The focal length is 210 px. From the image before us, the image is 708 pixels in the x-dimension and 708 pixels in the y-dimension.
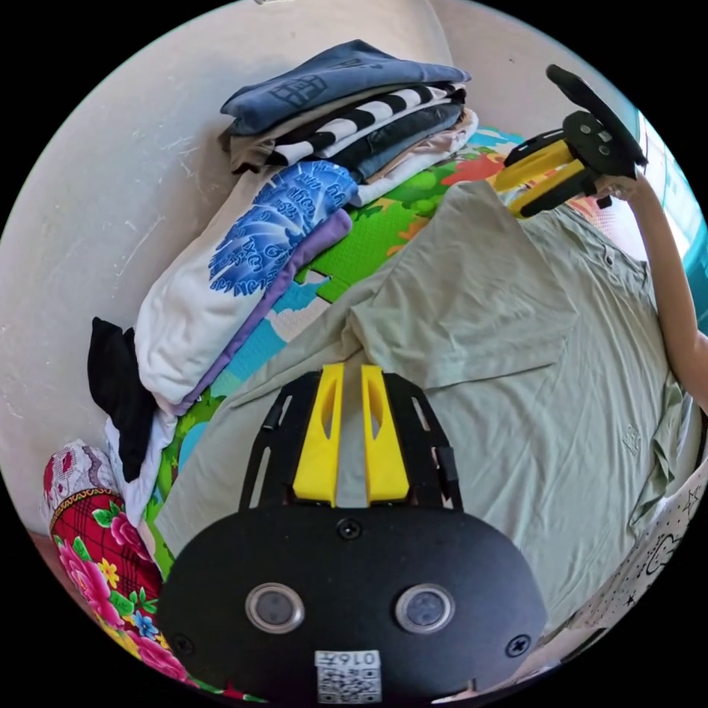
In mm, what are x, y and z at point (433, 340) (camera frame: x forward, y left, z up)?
(227, -89, 15)

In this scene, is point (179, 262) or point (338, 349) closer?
point (338, 349)

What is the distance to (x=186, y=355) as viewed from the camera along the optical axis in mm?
228

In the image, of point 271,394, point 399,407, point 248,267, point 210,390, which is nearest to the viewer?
point 399,407

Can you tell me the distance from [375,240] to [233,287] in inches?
8.62

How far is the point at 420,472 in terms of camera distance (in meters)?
0.063

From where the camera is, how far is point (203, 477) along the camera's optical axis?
0.813ft

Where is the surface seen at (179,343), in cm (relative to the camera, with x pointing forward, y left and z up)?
(22.7, 23.5, 1.7)

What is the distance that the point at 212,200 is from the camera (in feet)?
1.366

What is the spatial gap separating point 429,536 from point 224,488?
317 millimetres

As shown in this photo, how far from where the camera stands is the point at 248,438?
24.8cm

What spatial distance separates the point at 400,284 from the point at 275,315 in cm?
19.2

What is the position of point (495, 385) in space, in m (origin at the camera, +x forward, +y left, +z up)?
(0.193, -0.150, -0.033)

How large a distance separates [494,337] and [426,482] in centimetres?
20.8

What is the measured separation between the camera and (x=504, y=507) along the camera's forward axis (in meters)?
0.148

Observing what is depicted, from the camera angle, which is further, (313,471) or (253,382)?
(253,382)

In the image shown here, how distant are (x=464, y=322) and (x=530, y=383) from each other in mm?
103

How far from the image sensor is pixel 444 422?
7.82 inches

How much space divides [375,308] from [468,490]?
0.231 m

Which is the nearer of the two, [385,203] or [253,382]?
[253,382]

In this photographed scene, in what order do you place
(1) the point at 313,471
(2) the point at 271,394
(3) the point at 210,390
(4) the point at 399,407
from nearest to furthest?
(1) the point at 313,471, (4) the point at 399,407, (2) the point at 271,394, (3) the point at 210,390

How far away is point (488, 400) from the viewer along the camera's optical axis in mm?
191

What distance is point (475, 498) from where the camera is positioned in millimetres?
162
